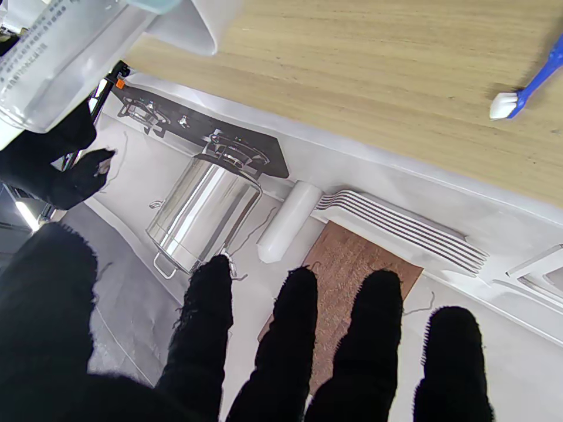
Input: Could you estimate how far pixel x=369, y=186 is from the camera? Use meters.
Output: 0.562
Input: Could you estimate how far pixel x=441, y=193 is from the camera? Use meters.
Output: 0.502
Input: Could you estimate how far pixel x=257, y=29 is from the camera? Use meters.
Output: 0.376
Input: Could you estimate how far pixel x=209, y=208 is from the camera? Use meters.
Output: 0.625
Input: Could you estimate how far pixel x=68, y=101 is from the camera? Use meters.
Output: 0.151
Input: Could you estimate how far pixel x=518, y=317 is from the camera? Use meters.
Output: 0.446
